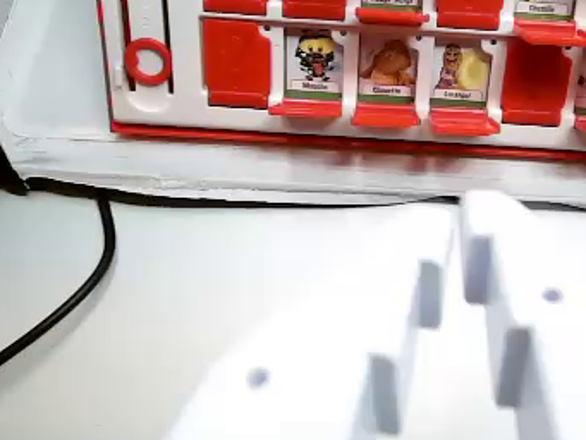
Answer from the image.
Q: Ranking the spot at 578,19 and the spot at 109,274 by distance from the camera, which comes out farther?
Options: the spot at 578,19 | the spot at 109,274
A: the spot at 109,274
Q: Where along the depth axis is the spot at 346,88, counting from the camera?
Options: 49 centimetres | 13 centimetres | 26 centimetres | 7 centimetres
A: 26 centimetres
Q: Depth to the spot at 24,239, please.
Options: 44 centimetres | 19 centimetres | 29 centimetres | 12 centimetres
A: 29 centimetres
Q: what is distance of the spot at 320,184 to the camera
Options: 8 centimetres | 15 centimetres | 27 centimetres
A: 27 centimetres
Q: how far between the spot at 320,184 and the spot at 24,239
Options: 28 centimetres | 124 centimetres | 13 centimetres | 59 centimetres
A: 13 centimetres
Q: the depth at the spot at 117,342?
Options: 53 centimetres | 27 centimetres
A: 27 centimetres
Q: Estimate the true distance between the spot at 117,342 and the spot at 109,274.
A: 3 centimetres
